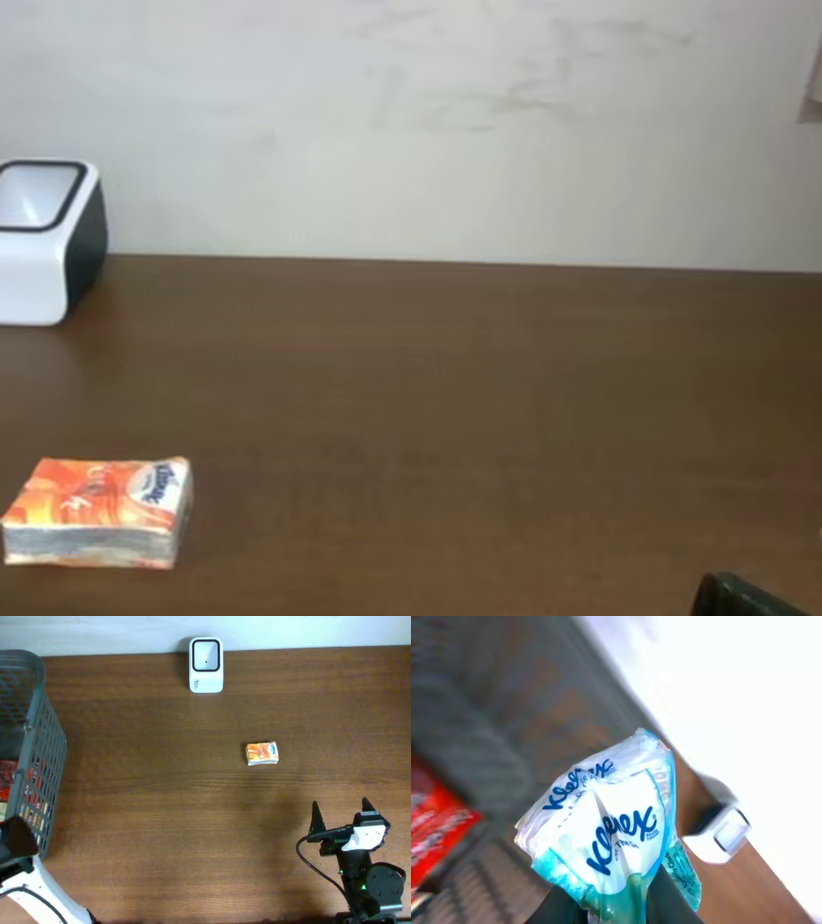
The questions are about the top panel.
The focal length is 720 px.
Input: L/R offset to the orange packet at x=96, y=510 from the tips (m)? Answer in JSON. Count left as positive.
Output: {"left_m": 0.105}
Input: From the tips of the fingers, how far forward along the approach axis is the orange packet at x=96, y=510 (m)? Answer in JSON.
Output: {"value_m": 0.179}
